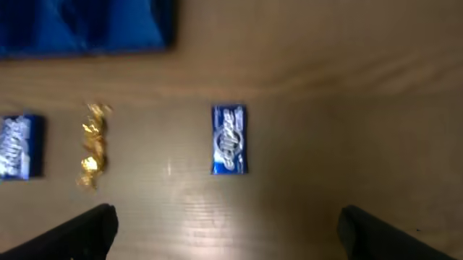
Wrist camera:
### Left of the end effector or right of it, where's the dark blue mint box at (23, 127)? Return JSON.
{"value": "left"}

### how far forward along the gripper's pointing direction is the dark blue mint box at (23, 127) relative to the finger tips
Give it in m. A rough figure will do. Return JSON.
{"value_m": 0.17}

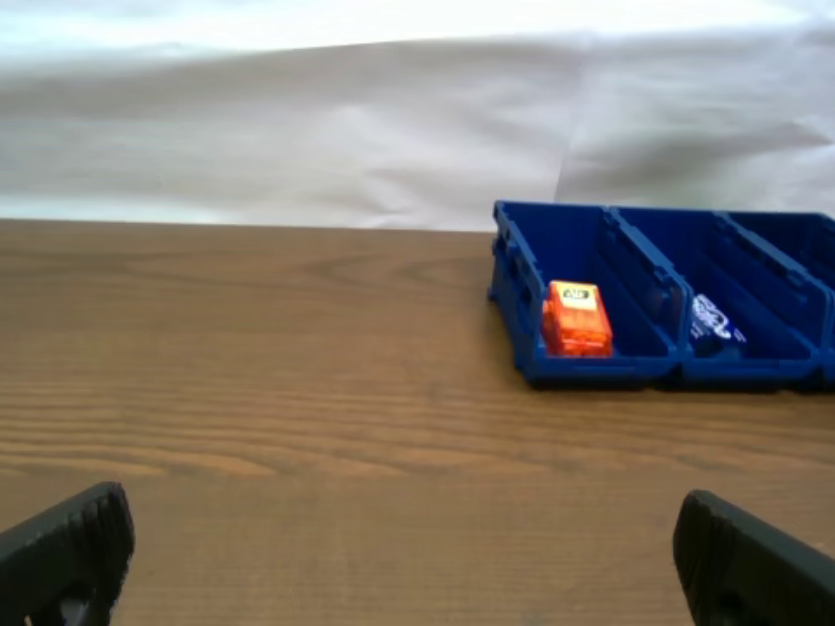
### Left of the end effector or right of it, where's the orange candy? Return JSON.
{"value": "right"}

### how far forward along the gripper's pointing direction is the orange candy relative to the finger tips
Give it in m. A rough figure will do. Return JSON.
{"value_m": 0.29}

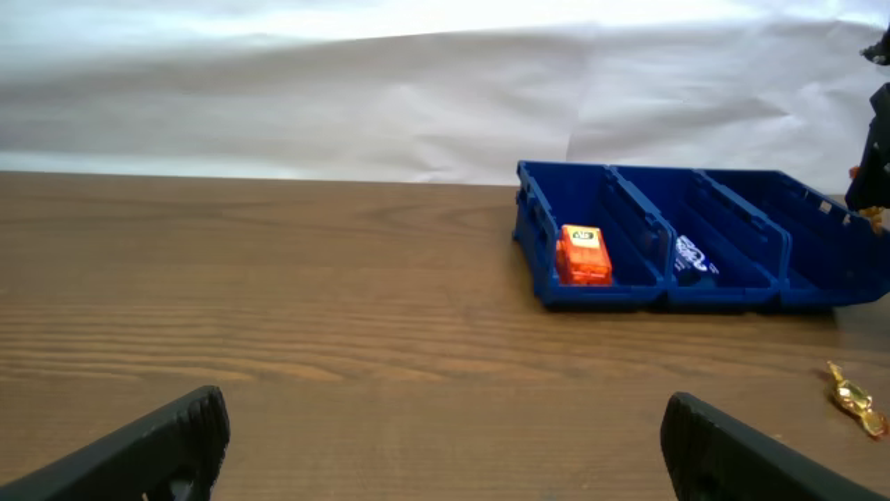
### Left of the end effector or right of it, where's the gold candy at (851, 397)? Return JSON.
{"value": "right"}

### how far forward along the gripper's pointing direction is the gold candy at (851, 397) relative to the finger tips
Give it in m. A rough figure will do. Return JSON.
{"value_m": 0.18}

